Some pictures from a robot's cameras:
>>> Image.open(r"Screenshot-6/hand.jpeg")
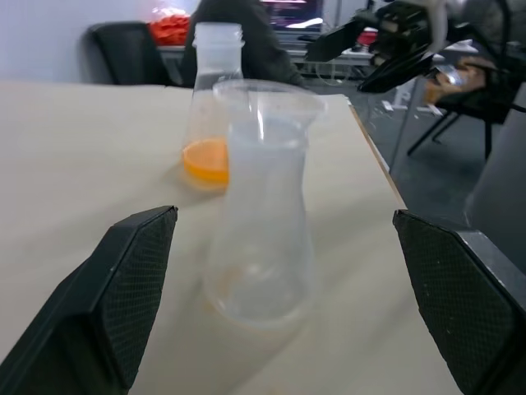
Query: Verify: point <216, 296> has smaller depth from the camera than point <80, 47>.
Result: yes
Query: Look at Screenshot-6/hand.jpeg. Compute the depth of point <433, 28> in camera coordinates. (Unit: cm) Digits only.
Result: 27.9
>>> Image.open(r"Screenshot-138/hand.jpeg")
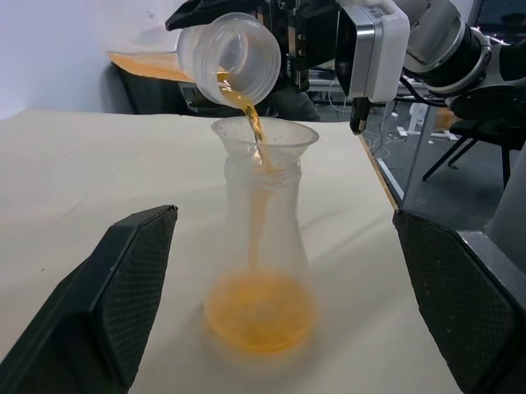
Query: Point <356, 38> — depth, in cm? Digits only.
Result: 14.9
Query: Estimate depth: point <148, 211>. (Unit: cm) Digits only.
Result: 9.1
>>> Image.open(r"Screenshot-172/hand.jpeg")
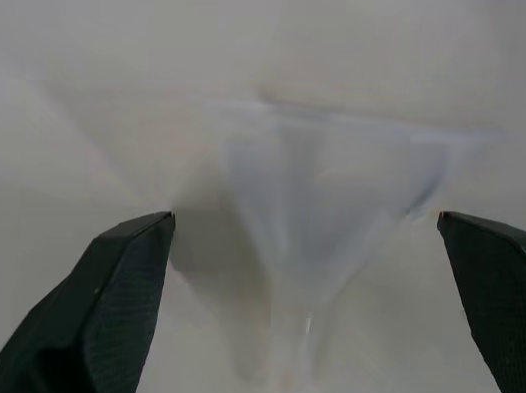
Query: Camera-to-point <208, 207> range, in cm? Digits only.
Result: 10.2
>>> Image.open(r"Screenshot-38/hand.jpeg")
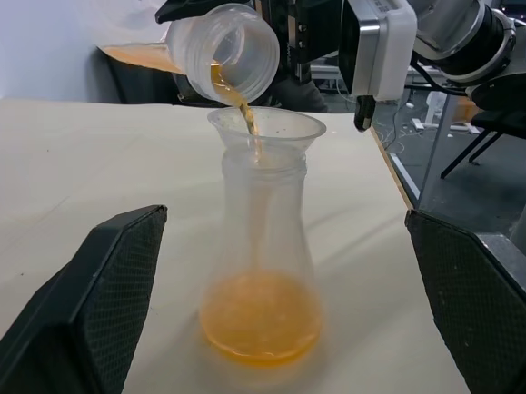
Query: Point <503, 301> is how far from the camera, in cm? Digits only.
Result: 6.3
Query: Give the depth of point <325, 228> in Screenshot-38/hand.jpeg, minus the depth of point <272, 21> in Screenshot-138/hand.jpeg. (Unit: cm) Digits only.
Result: 15.0
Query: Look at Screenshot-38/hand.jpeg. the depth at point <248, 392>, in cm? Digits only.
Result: 20.1
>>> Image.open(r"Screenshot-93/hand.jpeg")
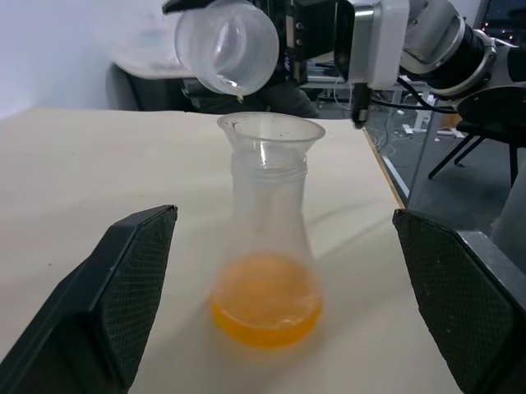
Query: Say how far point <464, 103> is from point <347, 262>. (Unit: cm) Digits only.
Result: 19.4
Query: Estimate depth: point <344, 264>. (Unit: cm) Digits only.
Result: 28.6
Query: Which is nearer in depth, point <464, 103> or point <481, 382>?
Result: point <481, 382>
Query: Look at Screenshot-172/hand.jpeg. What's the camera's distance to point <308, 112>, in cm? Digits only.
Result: 9.9
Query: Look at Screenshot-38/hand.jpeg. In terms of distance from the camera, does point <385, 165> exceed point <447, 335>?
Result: yes
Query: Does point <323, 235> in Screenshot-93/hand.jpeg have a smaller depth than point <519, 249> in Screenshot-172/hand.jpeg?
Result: no
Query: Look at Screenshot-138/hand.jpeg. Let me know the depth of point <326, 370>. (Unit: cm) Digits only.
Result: 20.6
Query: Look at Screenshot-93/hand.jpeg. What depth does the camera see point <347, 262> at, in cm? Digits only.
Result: 28.9
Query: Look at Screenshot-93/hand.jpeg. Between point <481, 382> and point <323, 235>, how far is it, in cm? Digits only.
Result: 26.1
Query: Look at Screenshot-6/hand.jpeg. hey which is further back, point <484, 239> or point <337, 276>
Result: point <337, 276>
